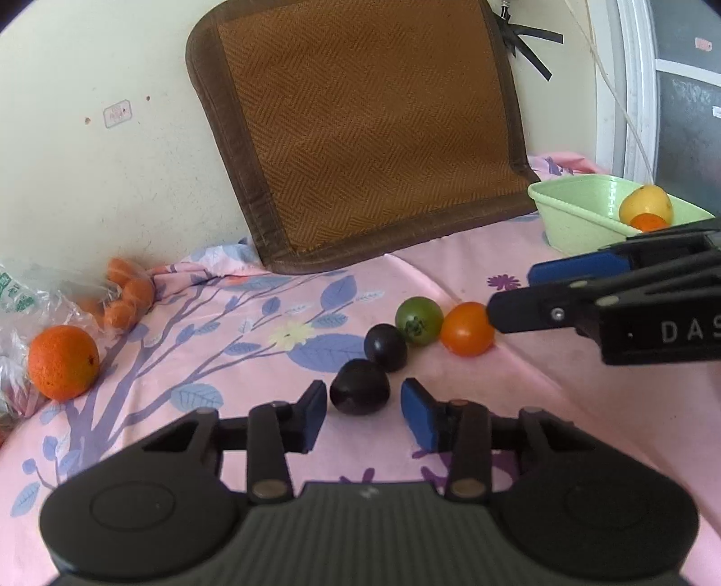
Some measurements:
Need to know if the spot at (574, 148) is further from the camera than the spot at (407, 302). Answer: Yes
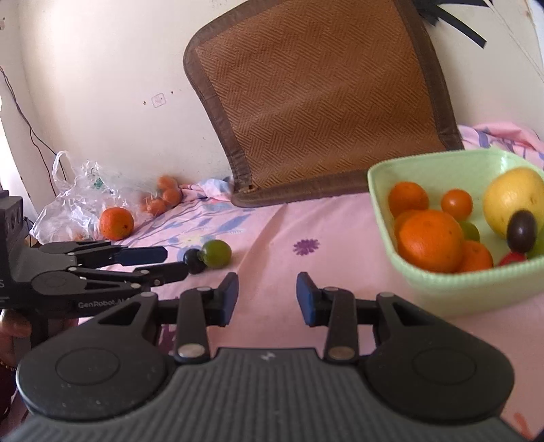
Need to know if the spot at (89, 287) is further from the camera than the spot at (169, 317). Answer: Yes
